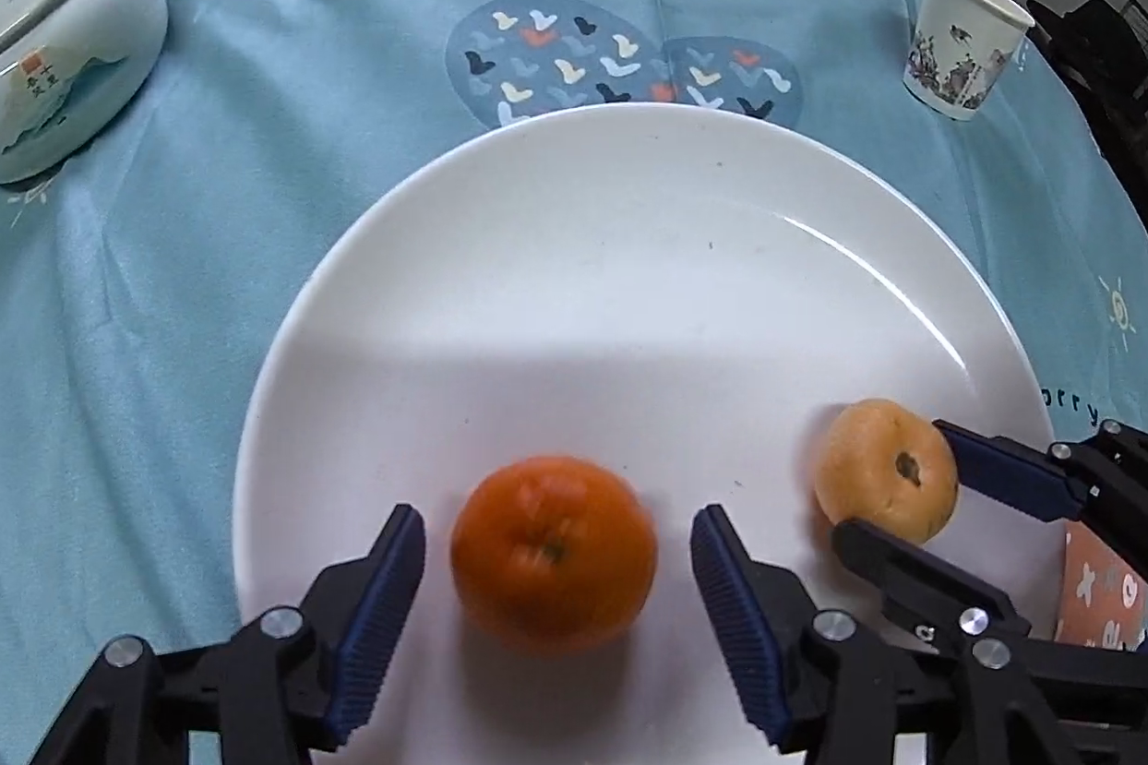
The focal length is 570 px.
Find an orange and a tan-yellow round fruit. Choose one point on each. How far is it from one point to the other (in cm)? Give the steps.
Orange: at (554, 568), depth ≈ 10.7 cm
Tan-yellow round fruit: at (879, 467), depth ≈ 13.2 cm
Offset across the image ≈ 8.8 cm
Depth offset = 13.2 - 10.7 = 2.5 cm
Total distance = √(offset across the image² + depth offset²) = √(8.8² + 2.5²) = 9.1 cm
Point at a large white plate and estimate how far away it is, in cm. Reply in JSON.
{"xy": [649, 227], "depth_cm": 17.8}
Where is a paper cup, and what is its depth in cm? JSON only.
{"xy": [967, 42], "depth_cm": 20.9}
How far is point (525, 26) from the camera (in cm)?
23.0
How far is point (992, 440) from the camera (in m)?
0.14
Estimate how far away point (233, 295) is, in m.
0.16
